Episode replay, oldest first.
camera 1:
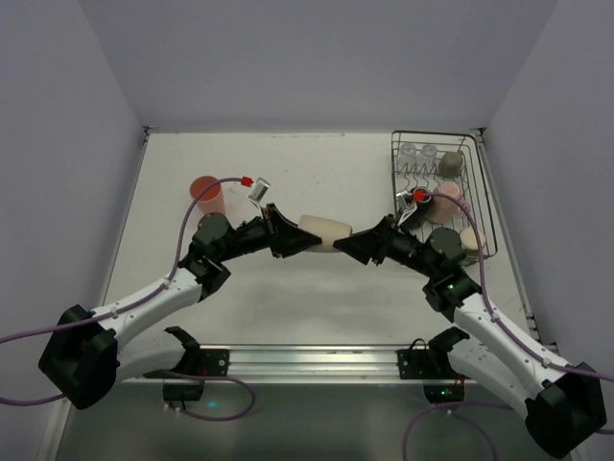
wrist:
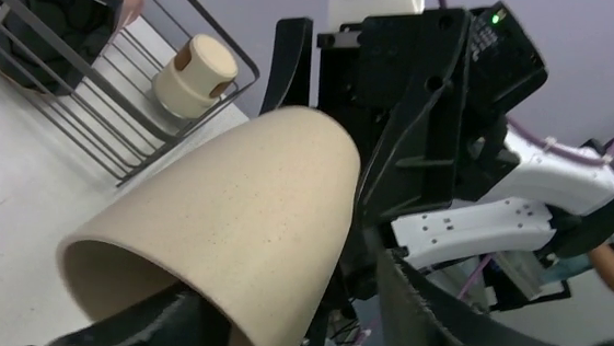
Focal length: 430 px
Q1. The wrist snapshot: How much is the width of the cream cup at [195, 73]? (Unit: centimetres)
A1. 6.9 centimetres

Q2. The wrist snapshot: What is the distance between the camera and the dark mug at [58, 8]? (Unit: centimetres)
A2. 35.1 centimetres

